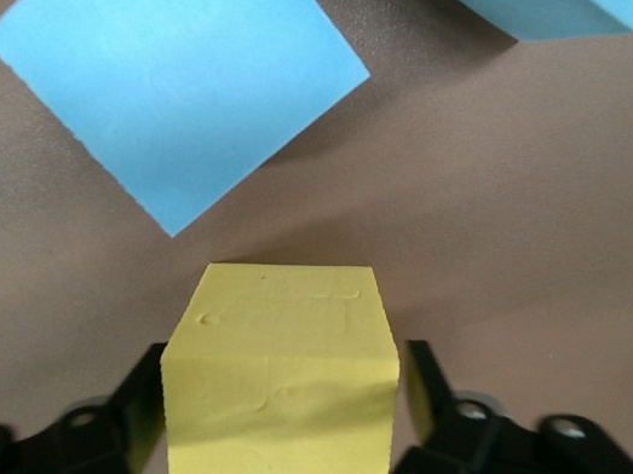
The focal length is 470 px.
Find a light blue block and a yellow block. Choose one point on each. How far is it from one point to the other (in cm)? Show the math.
Light blue block: pixel (171, 39), depth: about 10.0 cm
Yellow block: pixel (282, 364), depth: about 11.8 cm
Offset in the image plane: about 8.0 cm
Depth offset = 11.8 - 10.0 = 1.8 cm
Distance = sqrt(offset in the image plane^2 + depth offset^2) = sqrt(8.0^2 + 1.8^2) = 8.2 cm
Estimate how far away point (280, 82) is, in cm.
10.3
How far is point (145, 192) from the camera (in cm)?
10.9
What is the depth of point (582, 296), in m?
0.182
